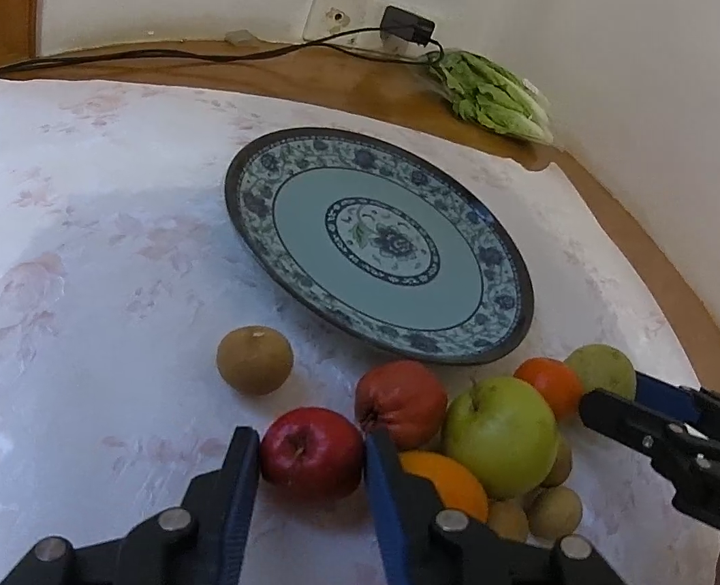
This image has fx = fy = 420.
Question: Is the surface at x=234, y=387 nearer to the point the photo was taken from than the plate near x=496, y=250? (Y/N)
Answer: Y

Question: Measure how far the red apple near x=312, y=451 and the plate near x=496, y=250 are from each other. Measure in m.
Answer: 0.19 metres

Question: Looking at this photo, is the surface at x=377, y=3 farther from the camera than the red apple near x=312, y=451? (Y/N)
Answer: Y

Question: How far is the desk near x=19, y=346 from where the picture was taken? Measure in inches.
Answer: 4 inches

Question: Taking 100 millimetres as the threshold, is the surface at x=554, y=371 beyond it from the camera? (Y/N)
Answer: Y

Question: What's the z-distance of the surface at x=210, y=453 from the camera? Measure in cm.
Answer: 12 centimetres

